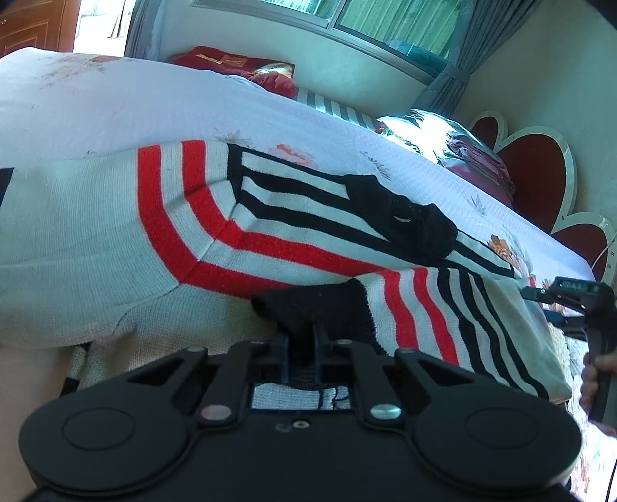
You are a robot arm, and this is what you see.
### The headboard at pixel (536, 170) and the white sweater at pixel (96, 232): distance in inches?
around 65.8 inches

### How far into the scene is the white sweater at pixel (96, 232), counting from the camera in inches?
around 5.9 inches

### Estimate, in the real 3D scene, the distance from the point at (145, 305) to the point at (412, 173). Use inches.
around 16.1 inches

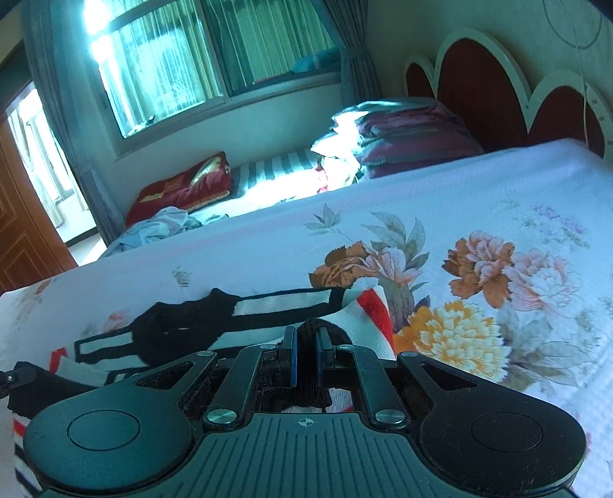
### The point at (463, 262) and the red-and-white scalloped headboard at pixel (497, 87): distance in inches?
around 40.4 inches

### How far into the scene is the red-and-white scalloped headboard at pixel (497, 87), counting from the camera in inches?
around 30.6 inches

### Estimate, in the real 3D scene, the distance from the point at (107, 142) to the point at (107, 147). Use inches.
around 1.4 inches

